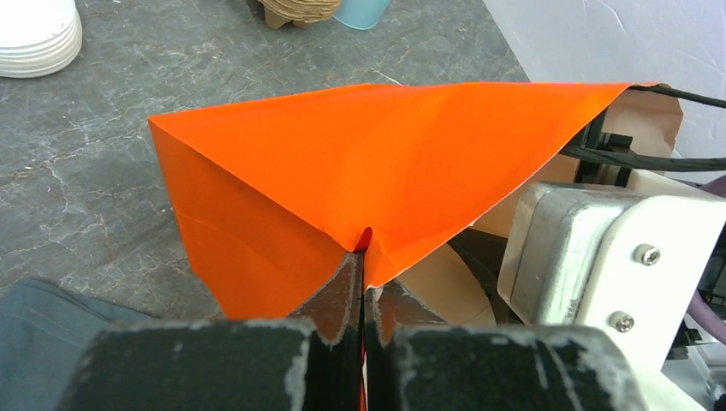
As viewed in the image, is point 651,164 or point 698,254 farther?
point 651,164

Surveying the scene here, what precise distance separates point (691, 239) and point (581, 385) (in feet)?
0.302

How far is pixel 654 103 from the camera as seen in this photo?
191 mm

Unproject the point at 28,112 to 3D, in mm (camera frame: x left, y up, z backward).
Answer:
(271, 75, -292)

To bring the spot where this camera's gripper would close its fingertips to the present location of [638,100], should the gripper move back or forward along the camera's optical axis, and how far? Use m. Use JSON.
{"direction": "forward", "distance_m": 0.043}

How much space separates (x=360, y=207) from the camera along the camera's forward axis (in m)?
0.140

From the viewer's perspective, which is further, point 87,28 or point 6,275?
point 87,28

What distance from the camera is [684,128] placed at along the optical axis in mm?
620

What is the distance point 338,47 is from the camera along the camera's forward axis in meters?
0.498

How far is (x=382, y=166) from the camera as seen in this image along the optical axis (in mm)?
150

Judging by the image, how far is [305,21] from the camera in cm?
46.1

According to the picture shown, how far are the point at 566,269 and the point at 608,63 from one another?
0.747 m

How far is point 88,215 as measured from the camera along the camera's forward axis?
0.287m

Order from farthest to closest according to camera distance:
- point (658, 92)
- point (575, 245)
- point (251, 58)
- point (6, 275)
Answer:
point (251, 58), point (6, 275), point (658, 92), point (575, 245)

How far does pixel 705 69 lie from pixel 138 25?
792mm

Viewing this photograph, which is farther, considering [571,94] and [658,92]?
[658,92]

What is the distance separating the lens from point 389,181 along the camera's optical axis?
145mm

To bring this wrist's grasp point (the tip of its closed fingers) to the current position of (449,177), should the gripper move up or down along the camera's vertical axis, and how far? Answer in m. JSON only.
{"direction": "up", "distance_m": 0.029}

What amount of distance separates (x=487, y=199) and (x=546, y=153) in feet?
0.083

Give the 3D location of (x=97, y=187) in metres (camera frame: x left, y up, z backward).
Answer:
(0.220, 0.015, -0.297)

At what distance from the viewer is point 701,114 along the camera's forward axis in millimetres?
599

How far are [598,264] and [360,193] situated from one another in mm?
82

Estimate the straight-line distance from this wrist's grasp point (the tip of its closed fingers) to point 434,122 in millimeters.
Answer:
61

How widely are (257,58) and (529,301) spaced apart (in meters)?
0.413

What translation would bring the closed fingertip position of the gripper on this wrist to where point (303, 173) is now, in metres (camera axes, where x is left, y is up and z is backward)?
(0.026, 0.033, -0.006)

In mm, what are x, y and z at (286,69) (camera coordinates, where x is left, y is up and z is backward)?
(98, 163, -439)

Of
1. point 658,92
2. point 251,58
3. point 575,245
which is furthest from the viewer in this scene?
point 251,58
